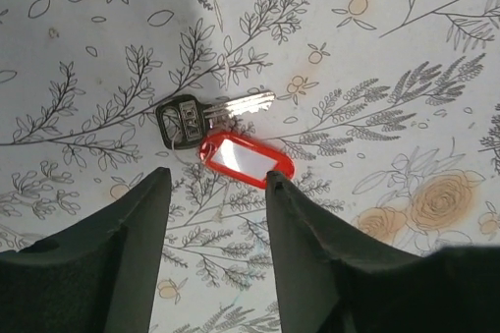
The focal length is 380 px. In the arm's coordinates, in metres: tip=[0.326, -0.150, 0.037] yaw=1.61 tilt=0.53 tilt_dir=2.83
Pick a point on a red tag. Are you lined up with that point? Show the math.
Red tag: at (238, 157)
Going straight down, the gripper lands at: (203, 150)
Error right in the image ≈ 0.016 m
Error up in the image ≈ -0.005 m
Image right, in the arm's axes = (cos(yaw), sin(yaw)) = (cos(1.61), sin(1.61)) = (-0.039, 0.999)
Image up, in the arm's axes = (-sin(yaw), cos(yaw)) = (-0.999, -0.039)
Move = error right × image right + error up × image up = 0.016 × (-0.039, 0.999) + (-0.005) × (-0.999, -0.039) = (0.004, 0.016) m
Target = tip + move = (0.326, -0.150) + (0.004, 0.016) = (0.330, -0.134) m
Length of the move = √(0.004² + 0.016²) = 0.016 m
Lined up (within 0.02 m)? 0.016 < 0.02, so yes
